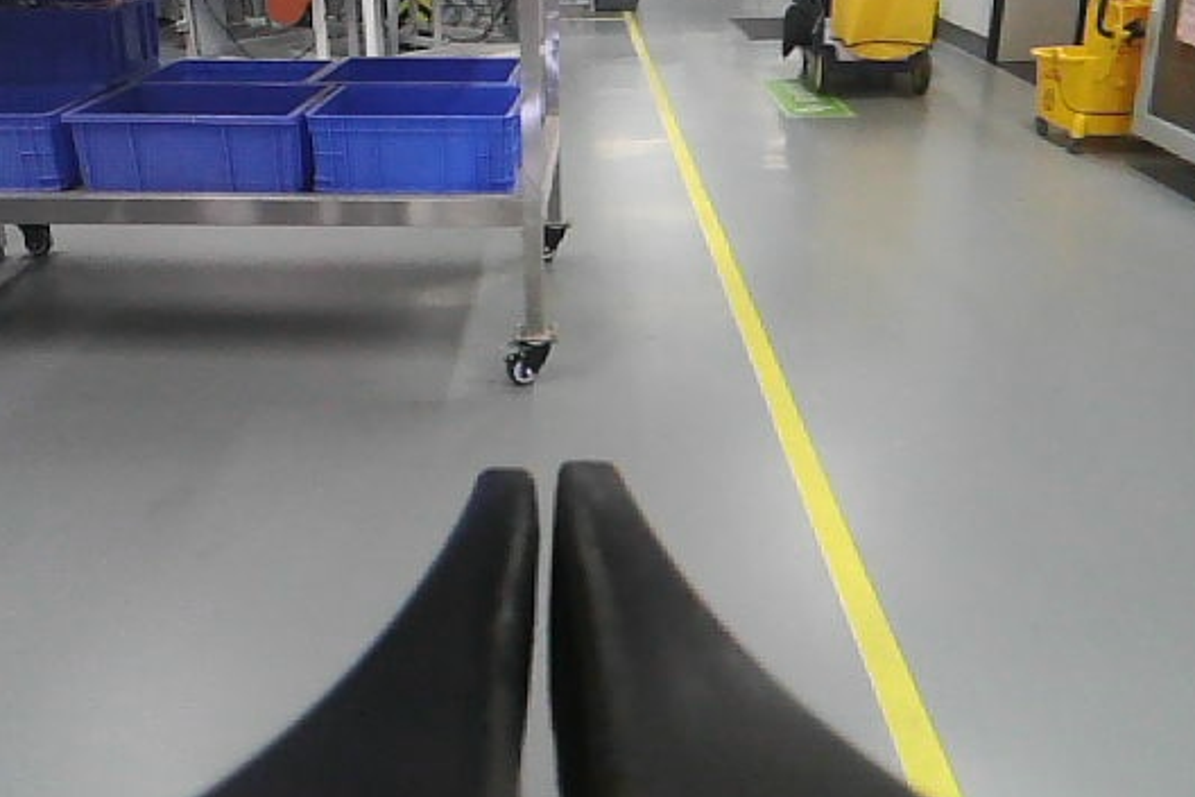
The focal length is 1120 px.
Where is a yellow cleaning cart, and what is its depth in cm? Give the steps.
Position in the image: (1087, 82)
Edge pixels: (1034, 56), (1139, 73)
Size in the image = √((1139 - 1034)² + (73 - 56)²) = 106 px
Physical size ≈ 38.9 cm
Distance = focal length × physical size / size in the image = 1120 × 38.9 / 106 = 411.0 cm
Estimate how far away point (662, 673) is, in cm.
7.8
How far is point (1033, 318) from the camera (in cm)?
258.6
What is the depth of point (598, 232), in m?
3.131
